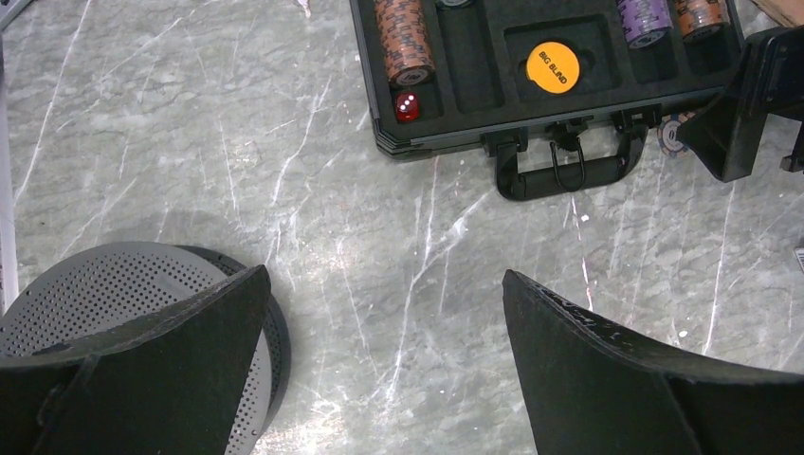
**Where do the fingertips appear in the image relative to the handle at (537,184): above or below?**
Below.

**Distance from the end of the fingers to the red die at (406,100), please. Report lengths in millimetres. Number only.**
227

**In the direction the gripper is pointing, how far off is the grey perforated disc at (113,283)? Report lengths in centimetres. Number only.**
7.2

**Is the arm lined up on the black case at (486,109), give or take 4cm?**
No.

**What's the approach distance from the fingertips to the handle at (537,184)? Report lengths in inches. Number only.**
7.2

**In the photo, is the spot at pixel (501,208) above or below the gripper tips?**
Above.

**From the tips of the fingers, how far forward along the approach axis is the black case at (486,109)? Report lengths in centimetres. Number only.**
21.0

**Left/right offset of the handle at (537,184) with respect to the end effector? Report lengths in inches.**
right by 4.9

